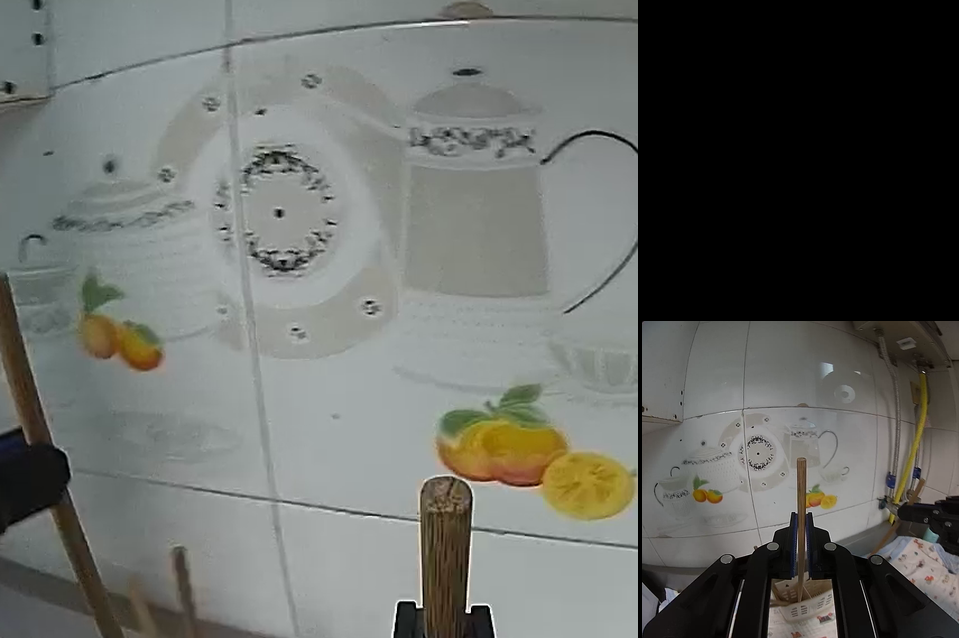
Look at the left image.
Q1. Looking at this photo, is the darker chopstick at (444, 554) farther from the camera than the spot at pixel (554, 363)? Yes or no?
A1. No.

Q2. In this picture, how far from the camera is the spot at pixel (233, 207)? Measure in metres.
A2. 0.347 m.

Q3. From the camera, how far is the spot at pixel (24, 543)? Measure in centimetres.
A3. 52.4 cm.

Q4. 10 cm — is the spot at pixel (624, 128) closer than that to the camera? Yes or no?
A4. No.

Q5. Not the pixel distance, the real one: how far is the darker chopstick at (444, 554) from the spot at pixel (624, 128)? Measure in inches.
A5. 8.9 in.

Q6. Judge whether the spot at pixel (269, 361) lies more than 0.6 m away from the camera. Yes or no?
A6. No.

